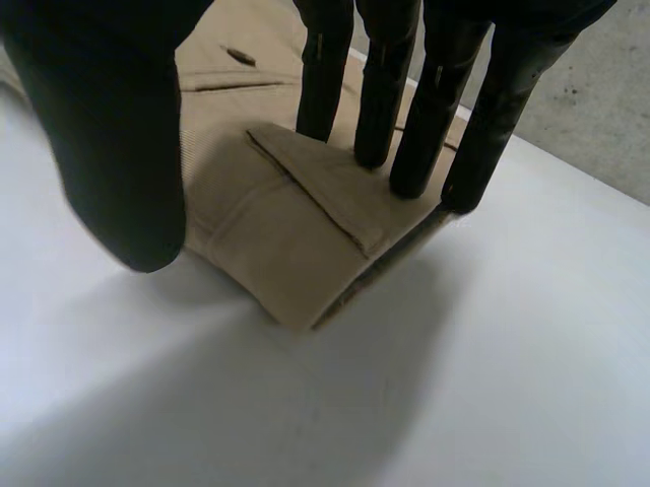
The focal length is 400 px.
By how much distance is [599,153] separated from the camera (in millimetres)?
502

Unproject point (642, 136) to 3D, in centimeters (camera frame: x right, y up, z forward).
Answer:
(38.4, 12.4, 47.3)

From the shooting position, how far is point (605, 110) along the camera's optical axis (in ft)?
1.596

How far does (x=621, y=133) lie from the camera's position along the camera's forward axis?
0.484 meters

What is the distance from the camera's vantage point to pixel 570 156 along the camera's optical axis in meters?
0.522

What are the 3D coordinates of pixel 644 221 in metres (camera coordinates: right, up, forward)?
(0.322, 0.018, 0.394)

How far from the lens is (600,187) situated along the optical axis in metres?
0.476

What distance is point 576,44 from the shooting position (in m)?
0.485

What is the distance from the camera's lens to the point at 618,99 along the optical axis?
1.564 ft

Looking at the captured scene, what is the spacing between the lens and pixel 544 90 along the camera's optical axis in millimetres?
517

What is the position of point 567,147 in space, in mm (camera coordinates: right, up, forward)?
(323, 122, 521)

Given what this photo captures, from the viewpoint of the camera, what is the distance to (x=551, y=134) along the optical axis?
1.728 feet
